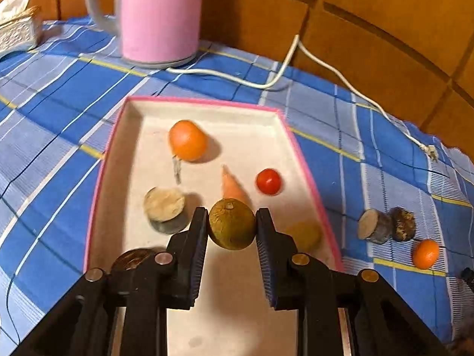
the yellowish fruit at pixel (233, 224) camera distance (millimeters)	102
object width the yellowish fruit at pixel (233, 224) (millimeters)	22
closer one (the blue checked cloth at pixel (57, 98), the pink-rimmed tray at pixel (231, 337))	pink-rimmed tray
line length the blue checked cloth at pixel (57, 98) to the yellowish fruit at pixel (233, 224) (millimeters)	333
